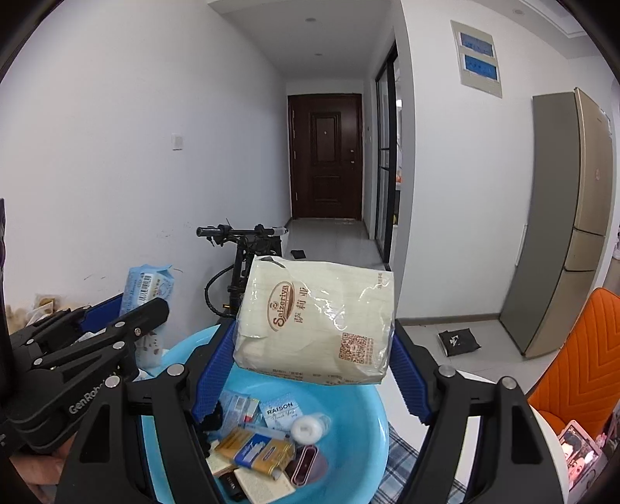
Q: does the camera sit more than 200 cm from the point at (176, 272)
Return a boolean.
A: False
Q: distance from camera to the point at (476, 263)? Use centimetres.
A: Maybe 132.6 cm.
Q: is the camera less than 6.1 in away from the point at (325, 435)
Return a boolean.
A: False
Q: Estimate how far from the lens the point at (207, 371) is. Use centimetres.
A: That's 7.5 cm.
